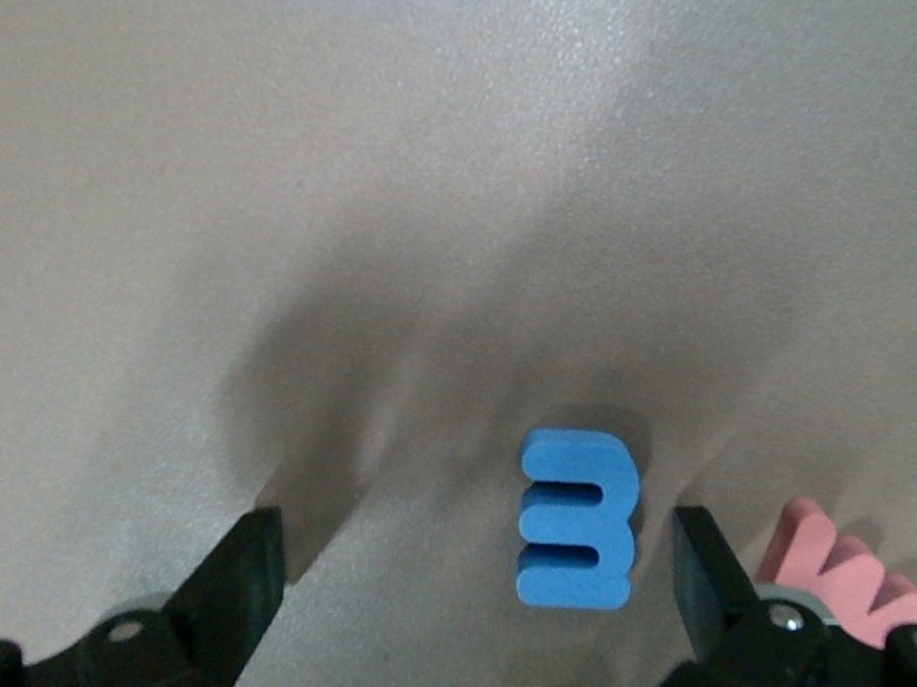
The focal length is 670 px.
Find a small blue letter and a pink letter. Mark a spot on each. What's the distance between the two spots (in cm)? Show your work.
Small blue letter: pixel (579, 520), depth ≈ 13.8 cm
Pink letter: pixel (847, 573), depth ≈ 13.7 cm
Difference in the image plane ≈ 5.7 cm
Depth difference = 13.8 − 13.7 = 0.1 cm
Distance = √(difference in the image plane² + depth difference²) = √(5.7² + 0.1²) = 5.7 cm
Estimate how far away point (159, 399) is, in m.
0.142
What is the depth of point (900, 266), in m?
0.136
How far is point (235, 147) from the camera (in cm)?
13.4
